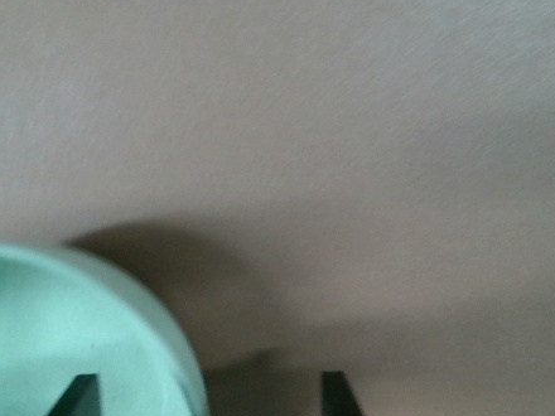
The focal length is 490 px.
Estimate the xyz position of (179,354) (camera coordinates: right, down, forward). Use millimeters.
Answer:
(-32, 48, 157)

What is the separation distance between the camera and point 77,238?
19.6 centimetres

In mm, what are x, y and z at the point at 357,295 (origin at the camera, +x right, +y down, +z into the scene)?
(31, 34, 193)

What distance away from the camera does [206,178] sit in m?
0.190

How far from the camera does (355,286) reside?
19.2 centimetres

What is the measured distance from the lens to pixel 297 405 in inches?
7.91

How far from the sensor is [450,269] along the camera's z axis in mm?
189

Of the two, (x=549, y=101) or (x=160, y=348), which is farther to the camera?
(x=549, y=101)

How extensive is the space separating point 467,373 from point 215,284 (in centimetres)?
10.5

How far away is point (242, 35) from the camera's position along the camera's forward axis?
0.181 metres

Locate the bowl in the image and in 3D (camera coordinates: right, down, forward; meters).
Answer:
(0, 361), at (-0.113, 0.062, 0.190)

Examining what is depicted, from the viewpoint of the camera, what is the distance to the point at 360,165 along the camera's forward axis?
18.5 cm

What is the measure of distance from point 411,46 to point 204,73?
76mm

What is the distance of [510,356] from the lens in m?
0.192

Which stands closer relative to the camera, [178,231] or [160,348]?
[160,348]

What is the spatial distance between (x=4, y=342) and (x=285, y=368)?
0.115 m

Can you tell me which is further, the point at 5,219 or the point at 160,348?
the point at 5,219
